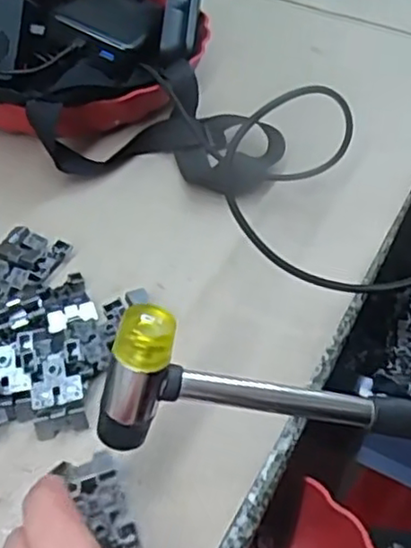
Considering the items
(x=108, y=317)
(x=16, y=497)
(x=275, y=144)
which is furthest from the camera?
(x=275, y=144)

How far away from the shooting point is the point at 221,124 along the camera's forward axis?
526 millimetres

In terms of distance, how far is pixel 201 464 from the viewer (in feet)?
1.173

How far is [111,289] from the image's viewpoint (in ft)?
1.401

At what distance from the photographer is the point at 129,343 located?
279 millimetres

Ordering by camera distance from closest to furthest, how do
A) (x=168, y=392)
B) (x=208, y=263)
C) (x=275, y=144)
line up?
(x=168, y=392), (x=208, y=263), (x=275, y=144)

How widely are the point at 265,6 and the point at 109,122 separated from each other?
28.9cm

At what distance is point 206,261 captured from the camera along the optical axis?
1.474ft

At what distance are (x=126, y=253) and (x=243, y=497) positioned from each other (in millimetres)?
177

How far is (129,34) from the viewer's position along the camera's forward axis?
0.517 metres

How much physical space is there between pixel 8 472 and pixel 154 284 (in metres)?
0.138

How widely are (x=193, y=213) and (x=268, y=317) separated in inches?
4.16

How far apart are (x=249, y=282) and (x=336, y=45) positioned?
0.329 m

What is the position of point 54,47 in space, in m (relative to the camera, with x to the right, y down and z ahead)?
(-0.122, -0.182, 0.516)

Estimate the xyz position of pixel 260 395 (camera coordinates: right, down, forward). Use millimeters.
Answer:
(25, 53, 303)

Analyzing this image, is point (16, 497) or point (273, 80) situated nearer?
point (16, 497)

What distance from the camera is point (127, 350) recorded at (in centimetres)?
28.0

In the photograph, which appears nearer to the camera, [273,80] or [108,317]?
[108,317]

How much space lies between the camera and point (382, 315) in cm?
71.3

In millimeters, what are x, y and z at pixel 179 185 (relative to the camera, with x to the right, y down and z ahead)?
(-20, -68, 501)

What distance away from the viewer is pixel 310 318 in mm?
421

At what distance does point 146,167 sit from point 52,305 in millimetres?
153

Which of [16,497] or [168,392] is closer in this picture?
[168,392]
